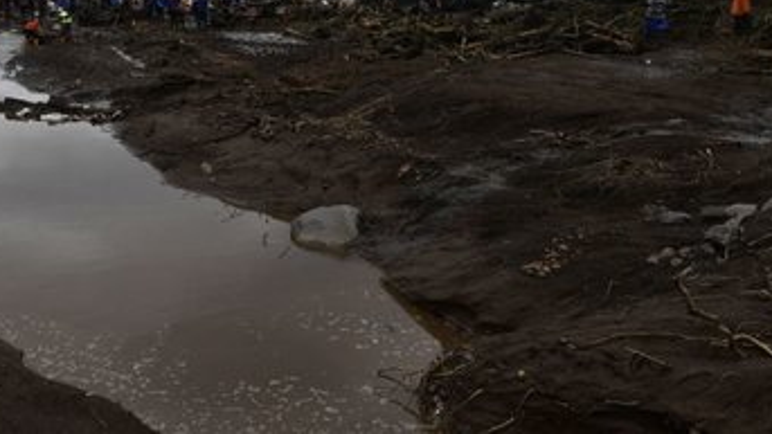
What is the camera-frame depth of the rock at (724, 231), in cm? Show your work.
Edge pixels: (705, 235), (743, 219)
Actual span across the view ≈ 40.5 cm
Span in pixels = sqrt((743 - 705)^2 + (235 - 219)^2) = 41 px
Focal length ≈ 1050 px
Depth = focal length * actual span / span in pixels = 1050 * 40.5 / 41 = 1037.2 cm
